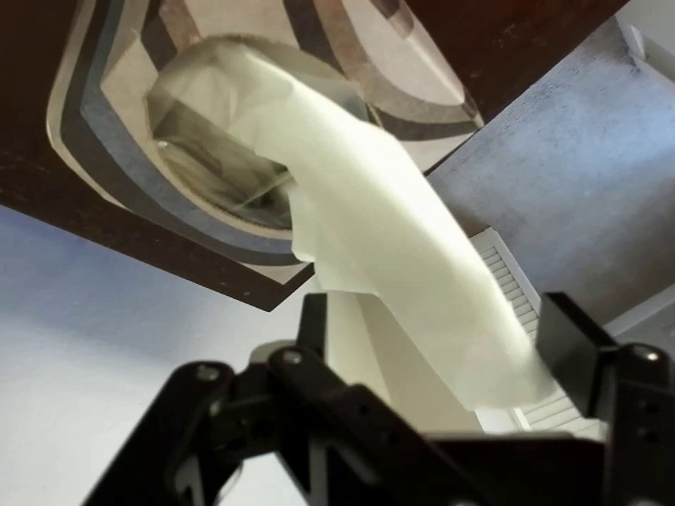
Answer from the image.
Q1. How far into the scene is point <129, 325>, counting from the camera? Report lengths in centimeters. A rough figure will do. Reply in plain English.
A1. The camera's distance to point <129, 325> comes out to 88cm.

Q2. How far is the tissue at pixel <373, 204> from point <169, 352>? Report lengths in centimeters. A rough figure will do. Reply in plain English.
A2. The distance from the tissue at pixel <373, 204> to point <169, 352> is 84cm.

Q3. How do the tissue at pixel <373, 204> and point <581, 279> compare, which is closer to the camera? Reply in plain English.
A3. Looking at the tissue at pixel <373, 204> and point <581, 279>, what sits nearer the lens is the tissue at pixel <373, 204>.

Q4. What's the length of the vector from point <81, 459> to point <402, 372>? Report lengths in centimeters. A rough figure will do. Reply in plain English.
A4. Straight-line distance, point <81, 459> to point <402, 372>: 90cm.

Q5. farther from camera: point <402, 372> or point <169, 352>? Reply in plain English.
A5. Ranking point <402, 372> and point <169, 352> by depth, the farther comes out as point <402, 372>.

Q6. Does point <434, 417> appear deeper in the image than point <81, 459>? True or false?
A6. True

